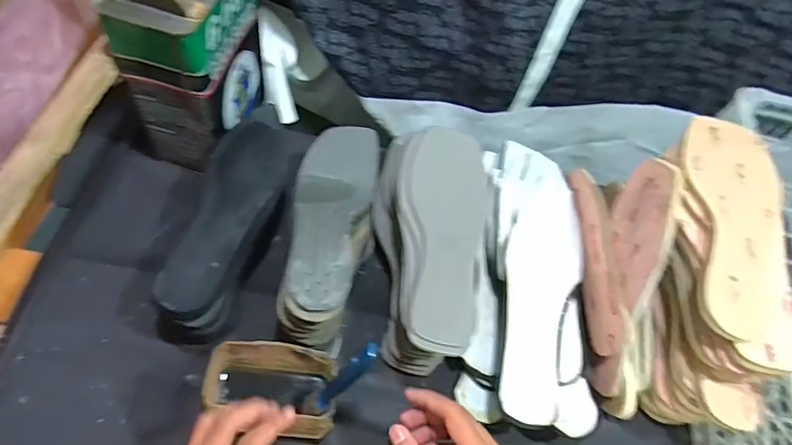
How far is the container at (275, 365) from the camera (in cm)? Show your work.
Endpoints: (201, 402), (333, 403)
Real size ≈ 13.7 cm
Size in pixels = √((333 - 201)² + (403 - 402)²) = 132 px
Focal length ≈ 490 px
Distance from the camera = focal length · real size / size in pixels = 490 · 13.7 / 132 = 50.9 cm
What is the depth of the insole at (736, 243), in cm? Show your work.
Endpoints: (713, 118), (747, 342)
Real size ≈ 21.6 cm
Size in pixels = √((747 - 713)² + (342 - 118)²) = 227 px
Distance from the camera = focal length · real size / size in pixels = 490 · 21.6 / 227 = 46.6 cm
